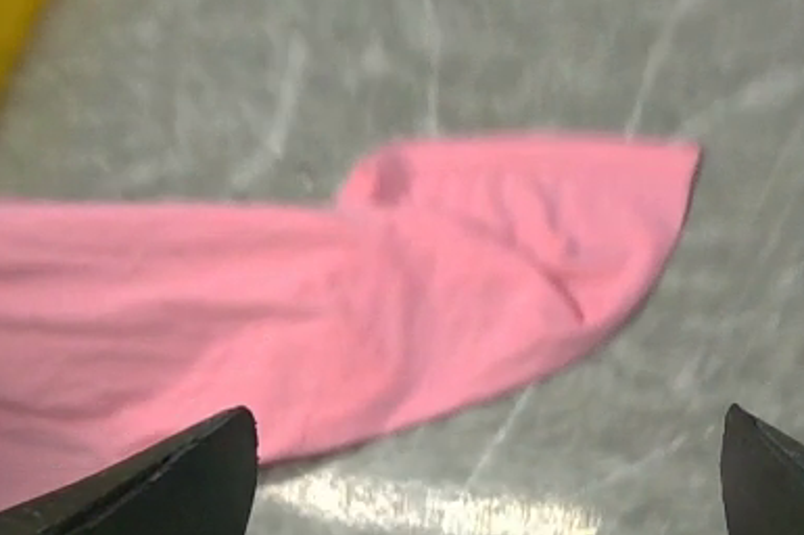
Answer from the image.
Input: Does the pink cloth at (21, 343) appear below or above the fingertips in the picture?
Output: above
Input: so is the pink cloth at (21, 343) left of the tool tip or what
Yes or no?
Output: yes
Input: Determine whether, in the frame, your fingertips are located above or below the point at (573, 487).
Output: above
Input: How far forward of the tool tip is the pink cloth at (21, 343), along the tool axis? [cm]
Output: 21.3
